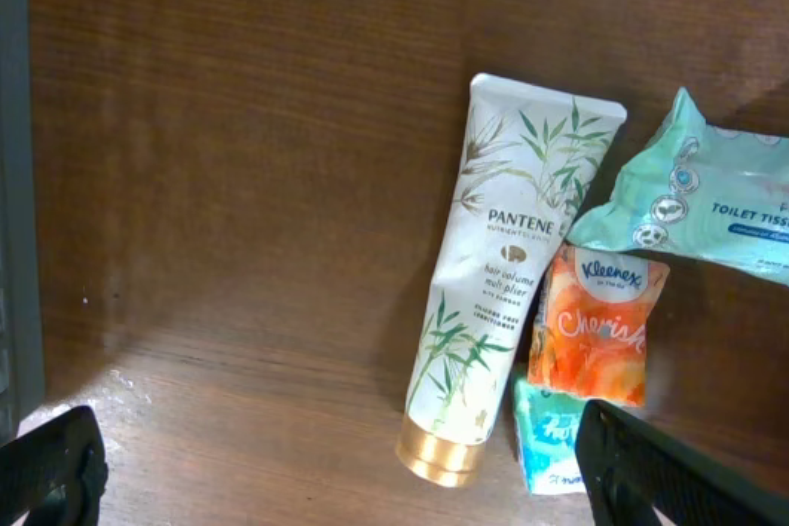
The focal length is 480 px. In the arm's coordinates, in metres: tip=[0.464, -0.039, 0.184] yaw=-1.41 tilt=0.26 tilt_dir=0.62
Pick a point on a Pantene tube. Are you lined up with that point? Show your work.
Pantene tube: pixel (541, 131)
Where the gripper would land: (381, 246)
Offset right in the image ≈ 0.077 m
Offset up in the image ≈ 0.064 m
Image right, in the arm's axes = (cos(yaw), sin(yaw)) = (cos(-1.41), sin(-1.41)) = (0.160, -0.987)
Image up, in the arm's axes = (-sin(yaw), cos(yaw)) = (0.987, 0.160)
Move = offset right × image right + offset up × image up = 0.077 × (0.160, -0.987) + 0.064 × (0.987, 0.160) = (0.075, -0.066) m
New position = tip + move = (0.464, -0.039) + (0.075, -0.066) = (0.539, -0.105) m
Distance to move = √(0.075² + (-0.066)²) = 0.100 m
Lined up (within 0.02 m)? 0.100 ≥ 0.02, so no
